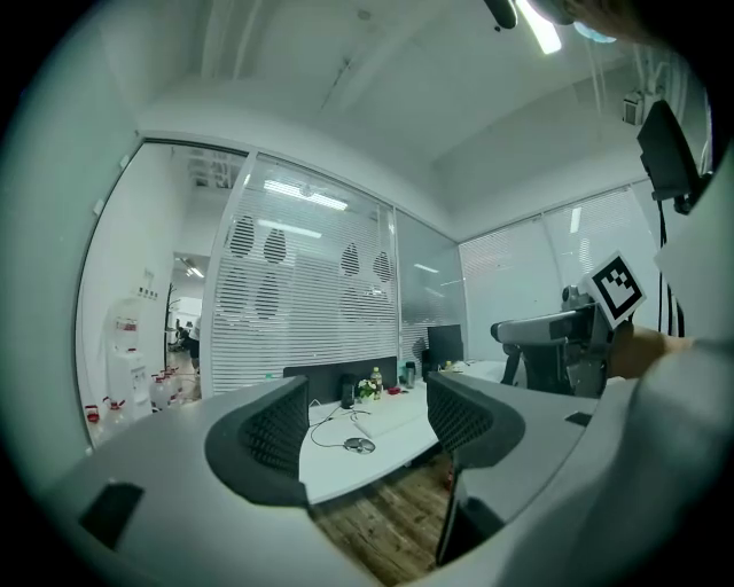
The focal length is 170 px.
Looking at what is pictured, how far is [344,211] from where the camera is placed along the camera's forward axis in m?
1.260

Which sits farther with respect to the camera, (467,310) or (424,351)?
(467,310)

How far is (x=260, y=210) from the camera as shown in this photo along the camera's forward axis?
0.902 meters

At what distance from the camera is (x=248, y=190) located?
2.805 ft

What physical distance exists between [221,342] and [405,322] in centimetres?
126.6

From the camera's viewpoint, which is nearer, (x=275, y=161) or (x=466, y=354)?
(x=275, y=161)

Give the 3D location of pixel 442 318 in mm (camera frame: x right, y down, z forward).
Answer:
(794, 269, 1754)

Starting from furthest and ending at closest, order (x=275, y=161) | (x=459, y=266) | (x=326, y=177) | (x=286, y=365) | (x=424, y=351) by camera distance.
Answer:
1. (x=459, y=266)
2. (x=424, y=351)
3. (x=326, y=177)
4. (x=275, y=161)
5. (x=286, y=365)

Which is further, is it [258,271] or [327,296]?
[327,296]

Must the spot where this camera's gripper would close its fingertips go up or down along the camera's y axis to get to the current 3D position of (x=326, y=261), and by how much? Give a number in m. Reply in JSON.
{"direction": "up", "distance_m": 0.262}

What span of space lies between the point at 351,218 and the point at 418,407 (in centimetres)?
136.8

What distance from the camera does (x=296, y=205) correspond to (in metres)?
1.042

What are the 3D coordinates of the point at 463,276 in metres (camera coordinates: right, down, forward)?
(1.319, -0.223, 2.192)

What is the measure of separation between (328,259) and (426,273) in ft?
3.367

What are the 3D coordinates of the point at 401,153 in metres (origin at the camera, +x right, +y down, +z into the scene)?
(0.443, -1.819, 1.862)

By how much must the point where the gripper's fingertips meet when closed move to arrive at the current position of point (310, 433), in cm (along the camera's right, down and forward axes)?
(-25.1, 54.4, 48.3)

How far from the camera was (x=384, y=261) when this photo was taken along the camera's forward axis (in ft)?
4.677

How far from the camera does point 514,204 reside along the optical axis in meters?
1.569

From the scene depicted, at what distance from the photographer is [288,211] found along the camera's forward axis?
3.302 feet

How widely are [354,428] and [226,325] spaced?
31.27 inches

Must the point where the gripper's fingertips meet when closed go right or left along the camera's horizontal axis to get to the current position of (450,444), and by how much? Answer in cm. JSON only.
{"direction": "right", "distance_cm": 3.1}

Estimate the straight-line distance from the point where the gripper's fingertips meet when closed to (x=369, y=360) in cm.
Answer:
105.9

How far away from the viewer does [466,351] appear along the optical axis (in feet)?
6.578

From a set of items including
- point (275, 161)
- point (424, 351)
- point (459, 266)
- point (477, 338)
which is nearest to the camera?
point (275, 161)

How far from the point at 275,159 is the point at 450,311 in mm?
2157

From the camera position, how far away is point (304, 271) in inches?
40.66

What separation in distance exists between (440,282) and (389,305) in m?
0.826
